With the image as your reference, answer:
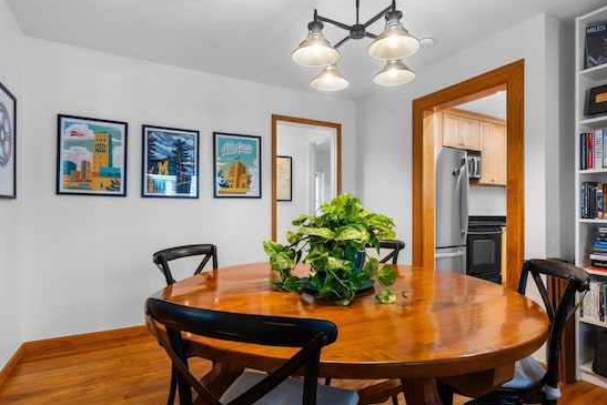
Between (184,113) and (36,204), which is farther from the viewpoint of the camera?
(184,113)

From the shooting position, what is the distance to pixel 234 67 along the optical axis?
3.21 m

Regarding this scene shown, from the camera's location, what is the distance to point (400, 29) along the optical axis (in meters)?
1.63

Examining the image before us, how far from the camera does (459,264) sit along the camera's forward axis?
371 centimetres

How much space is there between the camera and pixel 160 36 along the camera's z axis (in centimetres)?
267

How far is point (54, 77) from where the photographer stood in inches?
109

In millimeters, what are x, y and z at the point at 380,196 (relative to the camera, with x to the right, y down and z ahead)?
(817, -55, 3750)

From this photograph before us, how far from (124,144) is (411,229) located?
8.68 ft

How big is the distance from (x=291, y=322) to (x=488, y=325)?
2.06 feet

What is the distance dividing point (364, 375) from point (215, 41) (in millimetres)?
2679

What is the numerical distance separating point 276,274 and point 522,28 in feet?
7.76

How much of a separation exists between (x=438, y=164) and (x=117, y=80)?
10.0ft

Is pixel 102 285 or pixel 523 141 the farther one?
pixel 102 285

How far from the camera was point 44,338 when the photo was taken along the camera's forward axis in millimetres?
2655

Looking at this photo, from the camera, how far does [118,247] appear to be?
294cm

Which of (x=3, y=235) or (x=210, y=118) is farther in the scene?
(x=210, y=118)

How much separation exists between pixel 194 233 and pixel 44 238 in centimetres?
111

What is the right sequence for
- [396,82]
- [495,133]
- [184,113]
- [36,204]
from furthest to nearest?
[495,133]
[184,113]
[36,204]
[396,82]

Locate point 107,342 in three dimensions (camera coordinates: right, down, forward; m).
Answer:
(-1.58, 1.13, 2.82)

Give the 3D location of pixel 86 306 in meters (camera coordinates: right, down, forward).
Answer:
(-1.73, 0.83, 2.80)

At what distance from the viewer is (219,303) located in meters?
1.21

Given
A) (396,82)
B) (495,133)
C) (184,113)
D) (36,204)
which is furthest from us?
(495,133)

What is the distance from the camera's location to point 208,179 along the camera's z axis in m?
3.31
